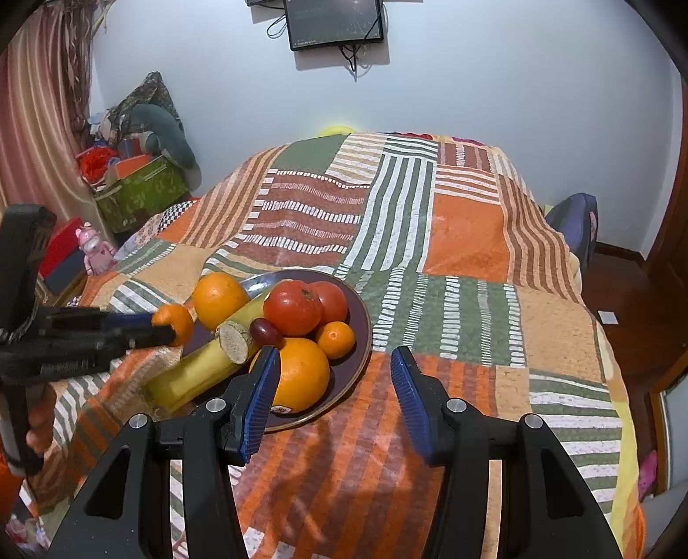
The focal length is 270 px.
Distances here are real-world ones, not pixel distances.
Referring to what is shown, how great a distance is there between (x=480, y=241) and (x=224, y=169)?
146.3 centimetres

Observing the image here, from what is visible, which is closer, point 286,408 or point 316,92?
point 286,408

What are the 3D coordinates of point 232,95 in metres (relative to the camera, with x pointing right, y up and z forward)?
(-0.547, 0.932, 1.052)

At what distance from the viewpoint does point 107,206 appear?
1059mm

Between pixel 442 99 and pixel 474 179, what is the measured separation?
0.806m

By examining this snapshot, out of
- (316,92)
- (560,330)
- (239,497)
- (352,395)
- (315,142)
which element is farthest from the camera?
(316,92)

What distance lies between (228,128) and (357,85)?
0.704 m

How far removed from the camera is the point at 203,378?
0.639 feet

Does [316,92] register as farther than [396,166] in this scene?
Yes

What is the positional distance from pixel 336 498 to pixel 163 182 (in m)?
1.633

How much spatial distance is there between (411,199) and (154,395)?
16.28 inches

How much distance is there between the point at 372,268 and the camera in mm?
340

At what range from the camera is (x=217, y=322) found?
9.21 inches

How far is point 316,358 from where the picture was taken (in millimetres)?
190

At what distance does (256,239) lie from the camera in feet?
1.317

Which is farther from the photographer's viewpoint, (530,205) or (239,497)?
(530,205)

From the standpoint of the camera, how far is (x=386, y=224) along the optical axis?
0.390 m

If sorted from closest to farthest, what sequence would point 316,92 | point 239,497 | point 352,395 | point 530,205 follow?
point 239,497, point 352,395, point 530,205, point 316,92

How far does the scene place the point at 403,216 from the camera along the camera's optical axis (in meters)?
0.387

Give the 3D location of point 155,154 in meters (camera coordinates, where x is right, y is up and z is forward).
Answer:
(-1.044, 0.715, 1.139)

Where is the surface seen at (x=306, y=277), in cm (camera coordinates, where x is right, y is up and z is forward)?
(-4.3, 0.3, 30.9)

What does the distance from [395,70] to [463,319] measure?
1.130 m

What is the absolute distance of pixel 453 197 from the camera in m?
0.398
